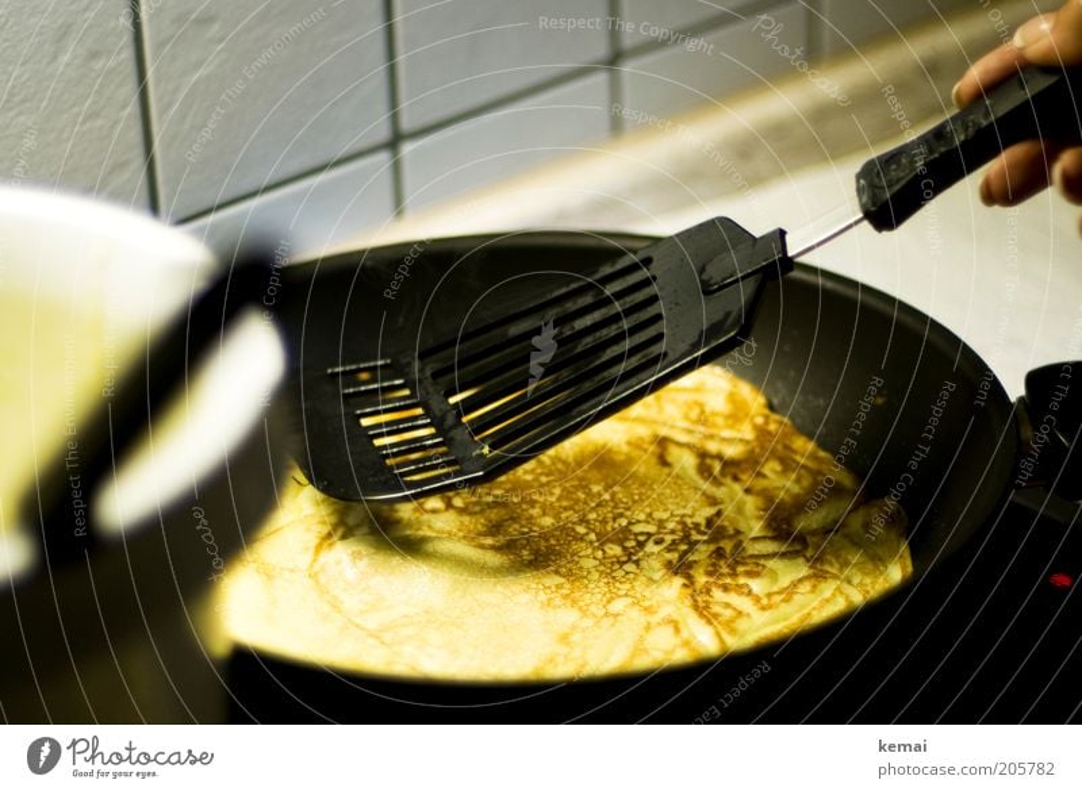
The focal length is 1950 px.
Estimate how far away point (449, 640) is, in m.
0.62
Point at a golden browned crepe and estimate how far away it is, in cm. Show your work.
Position in the image: (579, 550)
Edge pixels: (222, 605), (893, 507)
Span in pixels = √((893 - 222)² + (605 - 507)²) = 678 px
Physical span ≈ 22.9 cm
Depth = focal length · physical span / span in pixels = 1950 · 22.9 / 678 = 65.9 cm
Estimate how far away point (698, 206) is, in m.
0.93
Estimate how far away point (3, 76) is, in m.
0.67
